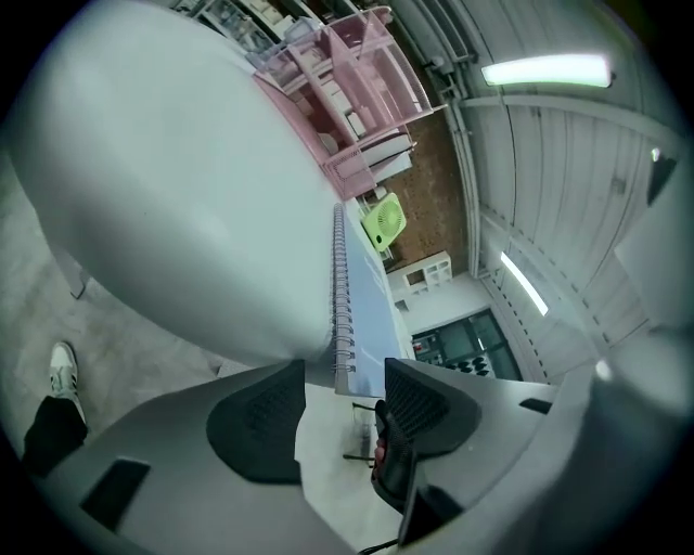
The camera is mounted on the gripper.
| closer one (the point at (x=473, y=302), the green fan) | green fan |
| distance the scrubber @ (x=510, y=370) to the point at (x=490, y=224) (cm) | no scrubber visible |
